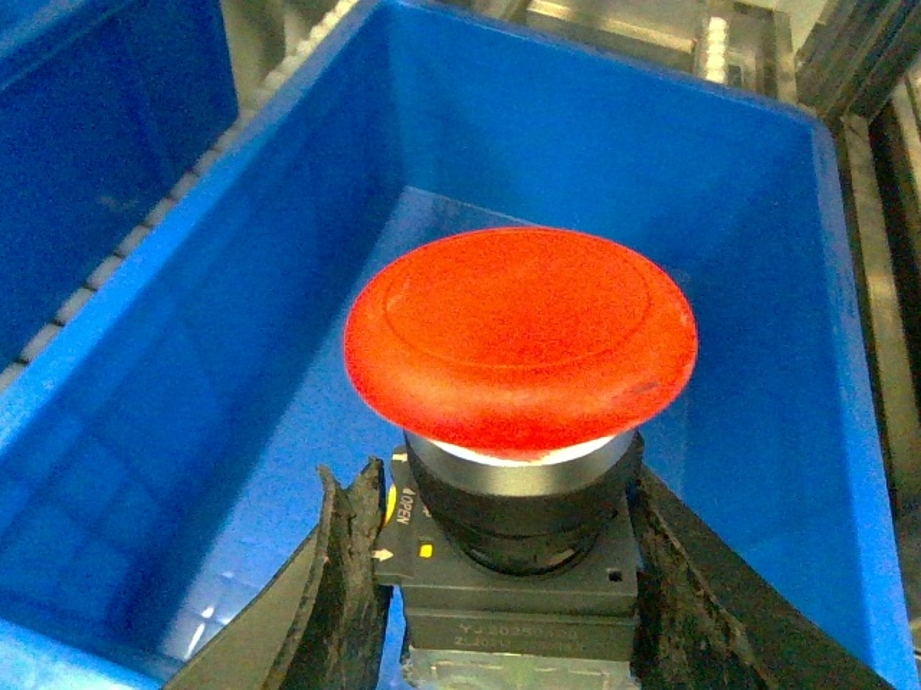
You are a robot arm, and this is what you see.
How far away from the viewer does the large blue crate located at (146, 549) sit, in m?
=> 0.296m
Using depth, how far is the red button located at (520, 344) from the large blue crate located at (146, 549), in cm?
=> 30.6cm
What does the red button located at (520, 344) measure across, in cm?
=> 4.1cm
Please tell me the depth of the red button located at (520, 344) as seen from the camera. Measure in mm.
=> 63mm
